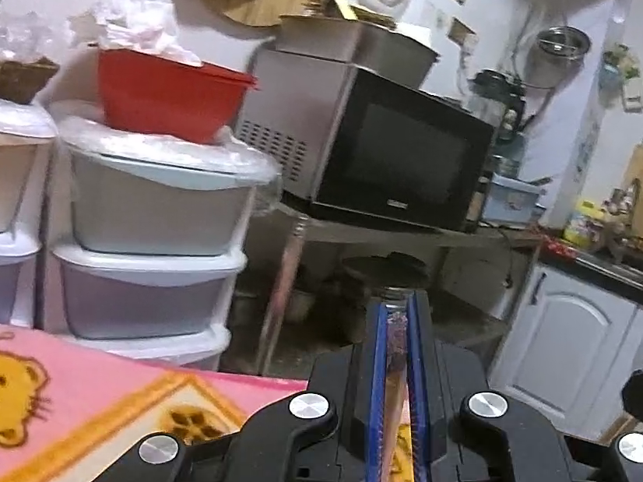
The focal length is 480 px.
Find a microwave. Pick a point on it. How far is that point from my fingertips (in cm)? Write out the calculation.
Where the fingertips would meet: at (387, 326), depth ≈ 13.1 cm
Microwave: at (356, 141), depth ≈ 87.6 cm
Forward = object depth − fingertip depth = 87.6 − 13.1 = 74.5 cm
Right of the fingertips ≈ -5.7 cm
Down from the fingertips ≈ -14.4 cm
Total distance = √(forward² + right² + down²) = √(74.5² + (-5.7)² + (-14.4)²) = 76.1 cm
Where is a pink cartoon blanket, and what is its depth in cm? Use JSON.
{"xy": [28, 416], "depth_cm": 38.8}
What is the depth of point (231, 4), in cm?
95.4
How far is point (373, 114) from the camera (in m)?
0.878
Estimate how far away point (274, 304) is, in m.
0.833
